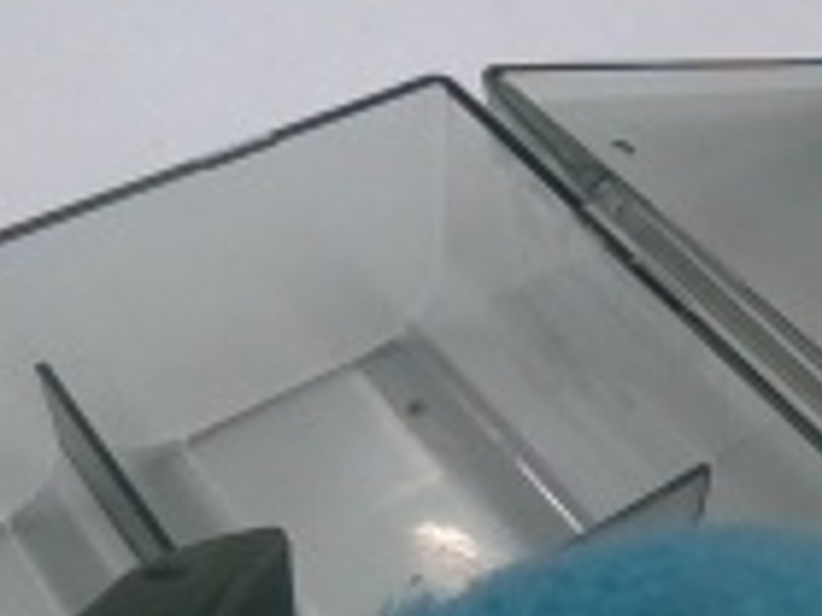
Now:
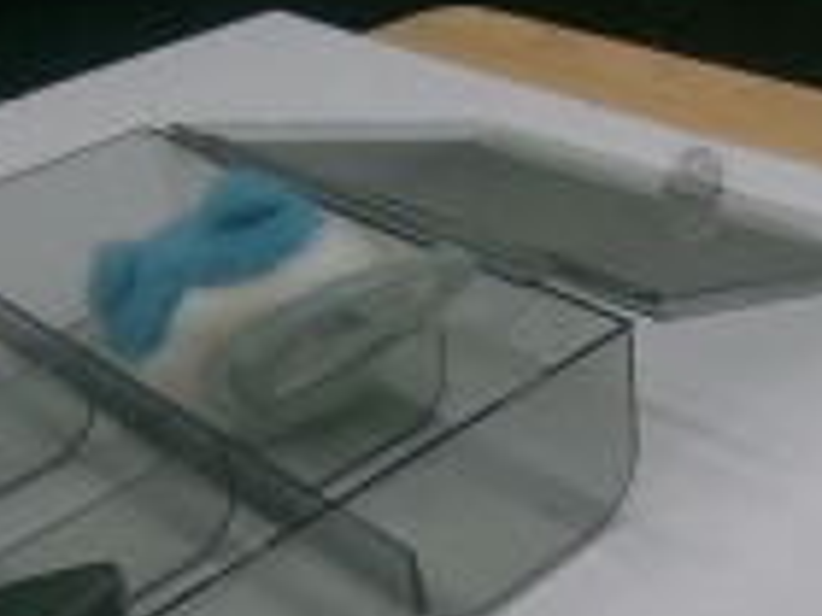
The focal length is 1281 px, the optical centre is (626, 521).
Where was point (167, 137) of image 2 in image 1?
[481, 118]
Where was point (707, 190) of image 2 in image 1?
out of view
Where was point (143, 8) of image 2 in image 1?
out of view
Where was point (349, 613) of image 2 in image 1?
out of view
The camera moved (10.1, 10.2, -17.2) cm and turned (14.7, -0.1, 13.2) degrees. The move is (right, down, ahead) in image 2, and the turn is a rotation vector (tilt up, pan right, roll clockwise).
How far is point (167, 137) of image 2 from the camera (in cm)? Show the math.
Same point in image 1: (481, 118)
Lens distortion: small
Without the rotation = (481, 118) rotated by (-14.7, 0.1, -13.2) degrees = (442, 497)
Parallax in y = 497 - 137 = 360 px
Pixels from centre = 497 - 521 = -24 px
Depth = (focal length × move down - pixels from centre × move ahead) / parallax = (1281 × 10.2 - (-24) × (-17.2)) / 360 = (13066.2 - 412.8) / 360 = 12653.4 / 360 = 35.1 cm
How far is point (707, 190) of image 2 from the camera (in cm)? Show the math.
Same point in image 1: out of view, so can't triangulate
Depth ≈ 39.6 cm
